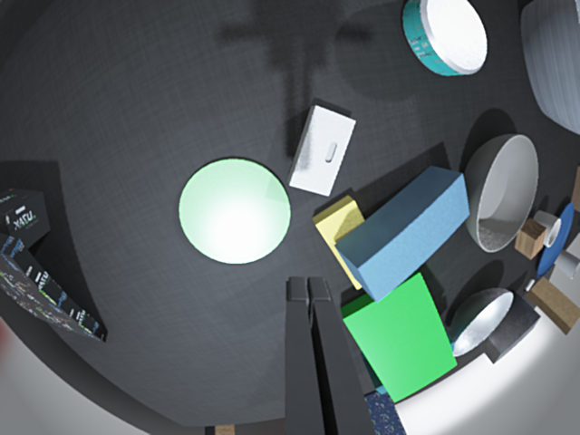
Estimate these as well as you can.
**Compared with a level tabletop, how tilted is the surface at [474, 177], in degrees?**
About 72°

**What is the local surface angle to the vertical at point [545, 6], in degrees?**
About 9°

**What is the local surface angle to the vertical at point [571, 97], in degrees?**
About 4°

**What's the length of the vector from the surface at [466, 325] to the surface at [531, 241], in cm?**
About 18cm

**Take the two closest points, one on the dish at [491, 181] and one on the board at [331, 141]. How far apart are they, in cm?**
About 14cm

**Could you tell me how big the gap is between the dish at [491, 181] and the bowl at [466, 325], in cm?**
About 10cm

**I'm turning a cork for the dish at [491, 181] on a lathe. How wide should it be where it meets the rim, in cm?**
About 14cm

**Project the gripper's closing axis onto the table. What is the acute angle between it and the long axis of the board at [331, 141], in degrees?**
About 74°

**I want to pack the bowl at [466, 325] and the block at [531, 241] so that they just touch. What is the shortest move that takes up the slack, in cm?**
About 7cm

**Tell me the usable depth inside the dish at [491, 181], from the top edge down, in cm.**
About 4cm

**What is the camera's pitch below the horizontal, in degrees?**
About 65°

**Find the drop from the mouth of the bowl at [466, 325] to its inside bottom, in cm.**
About 5cm

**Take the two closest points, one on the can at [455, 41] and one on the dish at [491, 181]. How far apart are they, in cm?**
About 7cm

